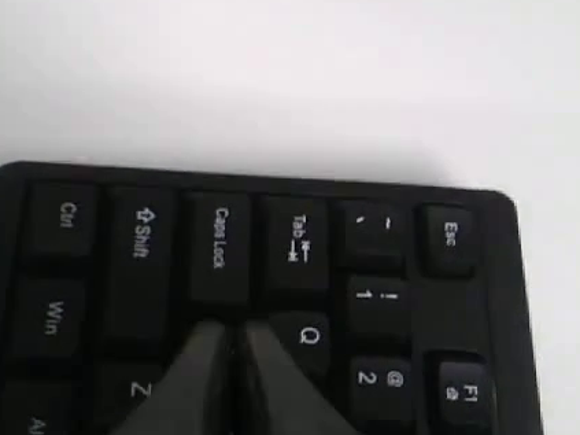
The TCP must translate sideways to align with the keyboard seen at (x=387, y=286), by 3.8 centimetres right.
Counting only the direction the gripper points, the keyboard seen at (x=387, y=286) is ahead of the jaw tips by 4.4 centimetres.
